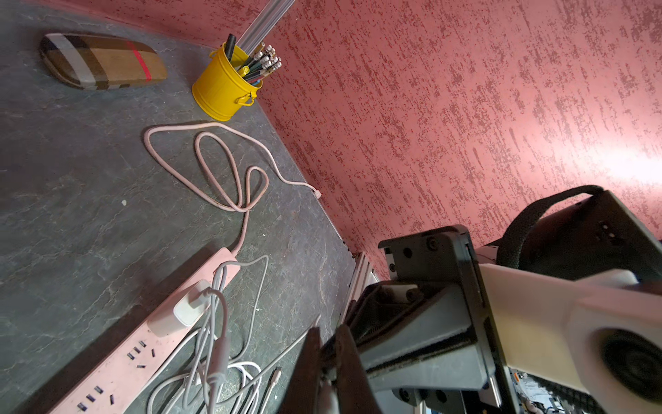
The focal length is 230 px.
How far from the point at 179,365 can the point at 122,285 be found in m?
0.11

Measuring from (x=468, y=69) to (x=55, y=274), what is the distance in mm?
804

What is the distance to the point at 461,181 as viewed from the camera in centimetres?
66.5

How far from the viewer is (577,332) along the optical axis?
0.09 metres

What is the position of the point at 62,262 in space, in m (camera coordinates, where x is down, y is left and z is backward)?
(0.056, 0.277, -0.242)

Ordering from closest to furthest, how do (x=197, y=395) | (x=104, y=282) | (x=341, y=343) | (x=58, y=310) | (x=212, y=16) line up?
(x=341, y=343) → (x=58, y=310) → (x=104, y=282) → (x=197, y=395) → (x=212, y=16)

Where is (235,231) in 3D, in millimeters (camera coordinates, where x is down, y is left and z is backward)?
(45, 174, -434)

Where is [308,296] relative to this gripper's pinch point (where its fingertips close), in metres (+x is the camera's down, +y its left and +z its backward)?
(0.140, 0.045, -0.426)

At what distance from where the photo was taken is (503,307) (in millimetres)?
118

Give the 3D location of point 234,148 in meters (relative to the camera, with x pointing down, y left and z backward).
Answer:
(-0.119, 0.210, -0.522)

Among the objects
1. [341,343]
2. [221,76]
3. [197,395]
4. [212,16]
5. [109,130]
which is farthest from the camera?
[212,16]

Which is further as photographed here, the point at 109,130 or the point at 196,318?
the point at 109,130

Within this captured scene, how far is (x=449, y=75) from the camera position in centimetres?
58.9

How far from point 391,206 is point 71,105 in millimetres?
714

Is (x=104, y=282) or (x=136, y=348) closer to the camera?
(x=136, y=348)

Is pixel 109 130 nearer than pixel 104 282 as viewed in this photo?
No

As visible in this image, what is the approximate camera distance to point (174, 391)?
272mm

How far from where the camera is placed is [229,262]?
348mm

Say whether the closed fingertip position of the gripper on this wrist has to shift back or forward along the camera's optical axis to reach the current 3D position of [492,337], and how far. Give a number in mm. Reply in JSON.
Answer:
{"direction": "forward", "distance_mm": 26}

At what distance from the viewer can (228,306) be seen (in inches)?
14.37

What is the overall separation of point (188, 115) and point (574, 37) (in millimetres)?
828

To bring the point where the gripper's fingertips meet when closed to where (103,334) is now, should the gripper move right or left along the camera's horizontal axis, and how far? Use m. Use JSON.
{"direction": "left", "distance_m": 0.238}

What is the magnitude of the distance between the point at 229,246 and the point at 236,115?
1.067ft

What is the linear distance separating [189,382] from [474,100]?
76.6 centimetres

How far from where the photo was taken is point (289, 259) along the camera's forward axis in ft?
1.71

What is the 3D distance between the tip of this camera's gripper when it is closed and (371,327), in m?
0.06

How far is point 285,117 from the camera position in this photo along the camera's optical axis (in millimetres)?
758
